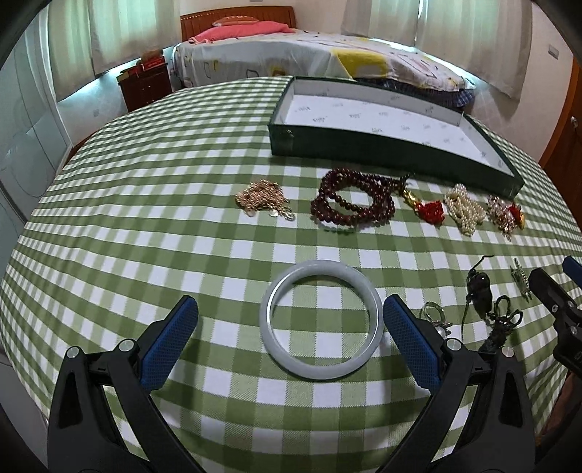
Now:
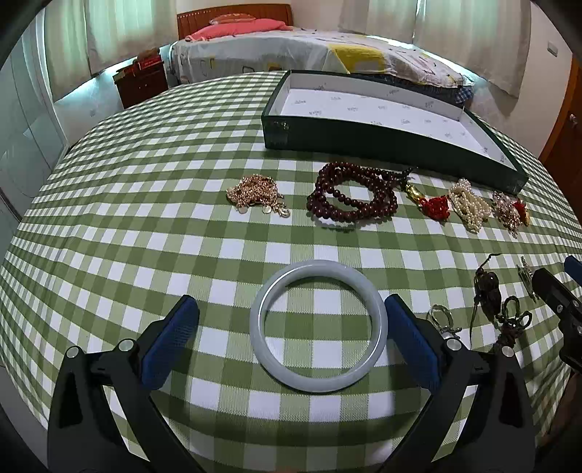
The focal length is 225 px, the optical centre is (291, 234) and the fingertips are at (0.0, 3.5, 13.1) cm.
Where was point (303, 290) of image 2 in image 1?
[307, 287]
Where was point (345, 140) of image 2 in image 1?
[346, 148]
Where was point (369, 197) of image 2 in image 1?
[368, 202]
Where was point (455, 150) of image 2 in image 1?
[451, 157]
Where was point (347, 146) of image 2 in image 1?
[349, 152]
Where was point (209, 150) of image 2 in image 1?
[217, 155]
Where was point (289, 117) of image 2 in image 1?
[295, 126]
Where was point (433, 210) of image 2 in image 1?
[428, 214]
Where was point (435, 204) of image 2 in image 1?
[430, 209]
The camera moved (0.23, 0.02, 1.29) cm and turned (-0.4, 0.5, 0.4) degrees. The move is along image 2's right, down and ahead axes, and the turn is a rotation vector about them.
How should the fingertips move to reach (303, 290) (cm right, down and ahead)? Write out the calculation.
Same point in image 1: (307, 287)
Lens distortion: small
With the camera's turn undone = (307, 287) rotated by (0.4, -0.5, -0.4) degrees = (305, 285)
Parallax in y = 285 - 290 = -5 px, too small to triangulate
Estimated depth ≈ 11.9 cm
Right of the camera = (x - centre x) * depth / focal length = (303 - 291) * 11.9 / 225 = 0.6 cm
Down from the camera = (y - centre y) * depth / focal length = (290 - 234) * 11.9 / 225 = 3.0 cm
From the fingertips = (right, down, depth) - fingertips = (0.6, 3.0, 11.9) - (0.0, 3.5, 13.1) = (0.6, -0.5, -1.2) cm
Between the fingers? yes
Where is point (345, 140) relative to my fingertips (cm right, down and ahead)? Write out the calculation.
Same point in image 1: (346, 148)
Lens distortion: small
With the camera's turn undone = (346, 148) rotated by (0.4, -0.5, -0.4) degrees = (343, 146)
Parallax in y = 146 - 140 = 6 px, too small to triangulate
Estimated depth ≈ 18.0 cm
Right of the camera ≈ 4.7 cm
Down from the camera ≈ -8.3 cm
From the fingertips = (right, down, depth) - fingertips = (4.7, -8.3, 18.0) - (0.0, 3.5, 13.1) = (4.7, -11.8, 4.9) cm
Between the fingers? no
